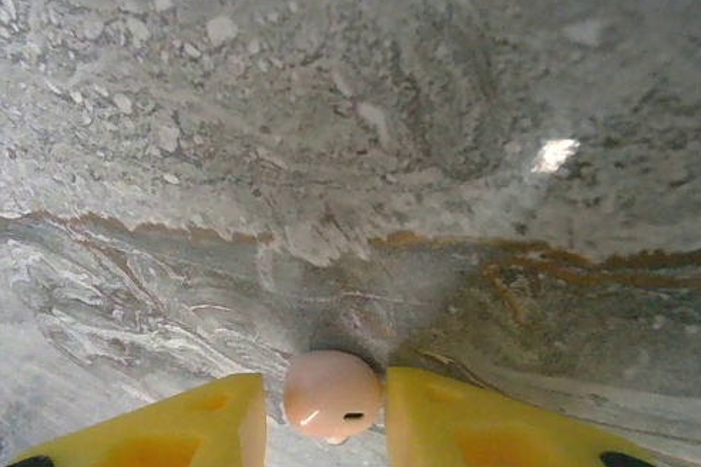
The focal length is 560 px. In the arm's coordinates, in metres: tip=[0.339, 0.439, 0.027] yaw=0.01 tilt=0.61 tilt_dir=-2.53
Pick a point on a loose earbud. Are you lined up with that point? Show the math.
Loose earbud: at (332, 396)
Where the gripper would land, going straight down: (325, 396)
Offset right in the picture ≈ 0.002 m
Offset up in the picture ≈ 0.003 m
Picture right, in the arm's axes = (cos(yaw), sin(yaw)) = (cos(0.01), sin(0.01)) = (1.000, 0.010)
Picture up, in the arm's axes = (-sin(yaw), cos(yaw)) = (-0.010, 1.000)
Move = offset right · picture right + offset up · picture up = 0.002 · (1.000, 0.010) + 0.003 · (-0.010, 1.000) = (0.002, 0.003) m
New position = tip + move = (0.339, 0.439) + (0.002, 0.003) = (0.341, 0.442) m
Distance to move = √(0.002² + 0.003²) = 0.004 m
Lined up (within 0.02 m)? 0.004 < 0.02, so yes
